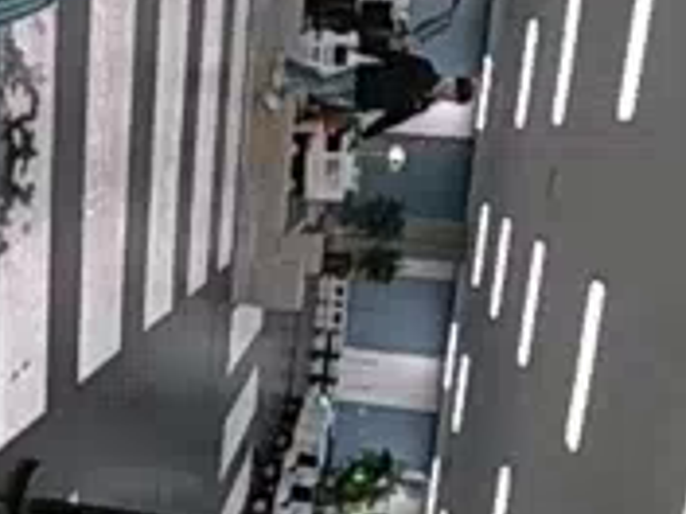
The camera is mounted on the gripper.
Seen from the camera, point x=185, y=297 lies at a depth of 5.0 meters.
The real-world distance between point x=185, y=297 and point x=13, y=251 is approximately 2.6 meters.
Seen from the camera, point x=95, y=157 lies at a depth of 3.1 meters.
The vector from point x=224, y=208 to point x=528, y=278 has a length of 4.2 meters.
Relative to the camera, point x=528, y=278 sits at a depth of 9.1 meters.
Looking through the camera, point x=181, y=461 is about 5.3 meters away.
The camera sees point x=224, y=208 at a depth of 6.0 meters.
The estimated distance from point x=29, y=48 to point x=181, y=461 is 3.5 meters.
